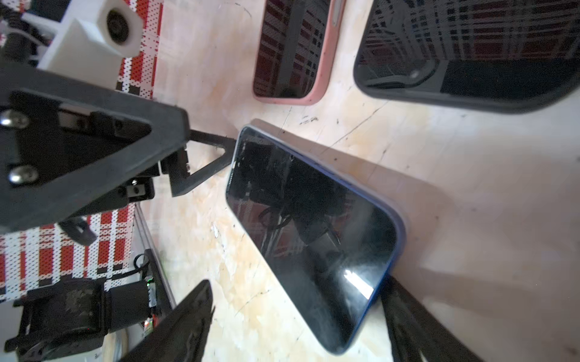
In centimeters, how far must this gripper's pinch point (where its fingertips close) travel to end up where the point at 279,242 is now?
3.9

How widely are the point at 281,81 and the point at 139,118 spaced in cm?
8.8

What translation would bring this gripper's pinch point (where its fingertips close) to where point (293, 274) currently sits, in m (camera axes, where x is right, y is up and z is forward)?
(0.001, -0.004, 0.028)

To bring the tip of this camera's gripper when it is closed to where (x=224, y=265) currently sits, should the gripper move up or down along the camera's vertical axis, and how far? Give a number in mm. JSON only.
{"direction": "down", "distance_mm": 34}

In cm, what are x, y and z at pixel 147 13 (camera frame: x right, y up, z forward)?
(-34.7, 36.3, 48.0)

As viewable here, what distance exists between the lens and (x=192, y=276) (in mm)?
267

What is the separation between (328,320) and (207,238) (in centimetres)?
17.9

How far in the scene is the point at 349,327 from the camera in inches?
3.75

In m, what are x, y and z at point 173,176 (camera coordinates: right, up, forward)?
(-0.115, 0.000, 0.193)

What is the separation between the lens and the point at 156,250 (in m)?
0.396

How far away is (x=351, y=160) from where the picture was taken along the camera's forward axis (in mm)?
113

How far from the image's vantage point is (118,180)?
90mm

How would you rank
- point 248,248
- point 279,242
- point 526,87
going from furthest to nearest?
1. point 248,248
2. point 279,242
3. point 526,87

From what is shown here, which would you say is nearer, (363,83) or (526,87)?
(526,87)

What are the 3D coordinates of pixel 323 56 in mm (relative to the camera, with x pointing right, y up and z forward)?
(17, 65, 117)

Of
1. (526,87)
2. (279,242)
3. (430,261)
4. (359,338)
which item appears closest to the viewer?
(526,87)

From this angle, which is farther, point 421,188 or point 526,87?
point 421,188

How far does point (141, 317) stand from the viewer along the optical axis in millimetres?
328

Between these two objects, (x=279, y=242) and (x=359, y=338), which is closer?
(x=359, y=338)

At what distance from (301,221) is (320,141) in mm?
48

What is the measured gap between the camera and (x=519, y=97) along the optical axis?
6.3cm

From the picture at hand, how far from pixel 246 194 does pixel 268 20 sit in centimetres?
12.7

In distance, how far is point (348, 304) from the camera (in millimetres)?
96

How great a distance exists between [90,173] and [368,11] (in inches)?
6.01

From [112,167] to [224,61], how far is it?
18.0 cm

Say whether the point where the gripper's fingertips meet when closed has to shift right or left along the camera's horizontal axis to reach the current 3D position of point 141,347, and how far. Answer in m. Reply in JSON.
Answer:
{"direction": "left", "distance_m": 0.043}

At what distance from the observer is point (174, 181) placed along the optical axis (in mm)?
194
